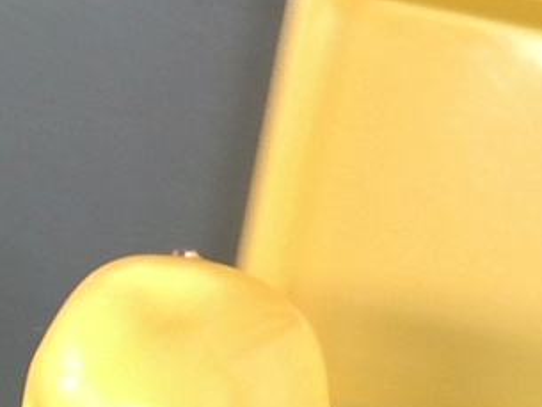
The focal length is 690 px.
How far does the camera sit from the surface at (484, 18)? (in inches) A rough figure will do. Just the number. 14
Find the real distance, not the image one, between the surface at (290, 162) and the surface at (484, 18). (in inches) A rough figure will do. Just the number. 5
How far away from the viewer does the surface at (395, 109) sit? (in inches) A rough figure will do. Just the number. 14
